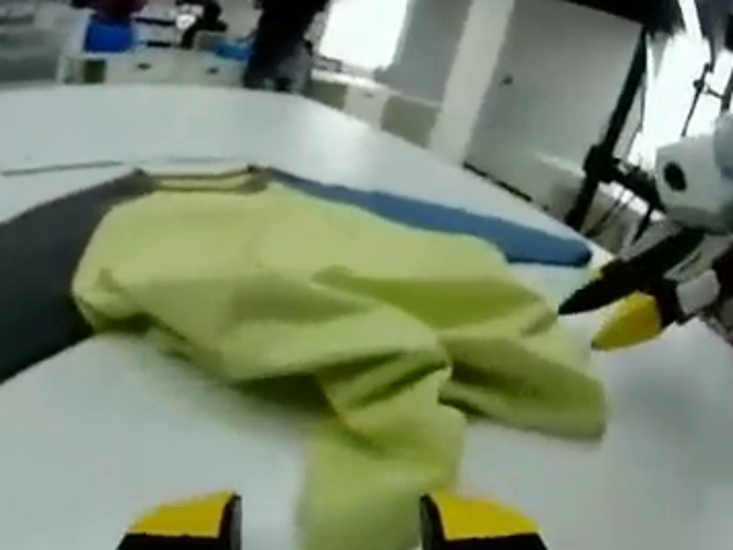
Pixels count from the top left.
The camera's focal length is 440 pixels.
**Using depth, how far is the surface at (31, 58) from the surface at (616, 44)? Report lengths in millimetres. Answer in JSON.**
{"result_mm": 5174}

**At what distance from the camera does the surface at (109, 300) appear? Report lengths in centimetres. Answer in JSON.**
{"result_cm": 17.8}

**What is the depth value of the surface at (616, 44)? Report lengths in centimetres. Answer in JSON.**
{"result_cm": 377.1}

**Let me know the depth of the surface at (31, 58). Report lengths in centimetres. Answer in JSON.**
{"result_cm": 139.1}

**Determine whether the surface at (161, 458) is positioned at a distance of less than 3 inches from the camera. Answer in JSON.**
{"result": false}

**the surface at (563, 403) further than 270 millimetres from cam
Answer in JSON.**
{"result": false}

